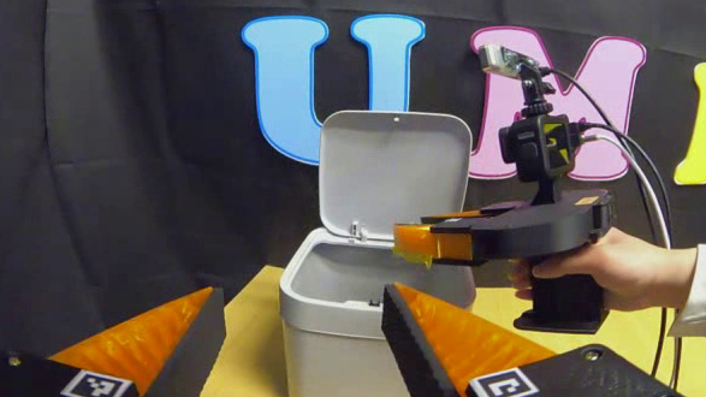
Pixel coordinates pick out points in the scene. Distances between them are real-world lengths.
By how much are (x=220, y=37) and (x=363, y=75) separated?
11.35 inches

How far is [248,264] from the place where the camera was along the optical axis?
0.89 metres

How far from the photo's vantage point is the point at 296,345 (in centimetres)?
41.5

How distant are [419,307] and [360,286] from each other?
46.5 cm

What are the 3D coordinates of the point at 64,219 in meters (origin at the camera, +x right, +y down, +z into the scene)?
(-0.635, 0.091, 0.693)

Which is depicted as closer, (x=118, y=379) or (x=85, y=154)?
(x=118, y=379)

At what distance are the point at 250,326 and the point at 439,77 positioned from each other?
25.06 inches

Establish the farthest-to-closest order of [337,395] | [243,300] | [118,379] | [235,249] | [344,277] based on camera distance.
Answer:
[235,249]
[243,300]
[344,277]
[337,395]
[118,379]

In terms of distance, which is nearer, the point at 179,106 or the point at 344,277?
the point at 344,277

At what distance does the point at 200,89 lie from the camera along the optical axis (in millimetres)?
691

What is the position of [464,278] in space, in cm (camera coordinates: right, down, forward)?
(14.5, 12.2, 48.0)

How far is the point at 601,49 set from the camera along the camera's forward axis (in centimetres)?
56.6

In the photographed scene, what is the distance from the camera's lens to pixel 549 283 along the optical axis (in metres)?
0.27

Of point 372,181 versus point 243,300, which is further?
point 243,300

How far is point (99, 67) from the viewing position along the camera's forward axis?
639 mm

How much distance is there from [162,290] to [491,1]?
107.6 cm

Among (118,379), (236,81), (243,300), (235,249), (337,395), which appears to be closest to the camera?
(118,379)

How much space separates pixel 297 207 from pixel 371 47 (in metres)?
0.39

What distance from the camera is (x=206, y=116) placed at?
0.72 metres

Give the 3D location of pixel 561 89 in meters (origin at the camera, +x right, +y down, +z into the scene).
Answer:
(0.391, -0.202, 0.612)

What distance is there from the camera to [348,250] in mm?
554

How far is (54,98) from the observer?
587 mm

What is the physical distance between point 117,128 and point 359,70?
0.54 meters
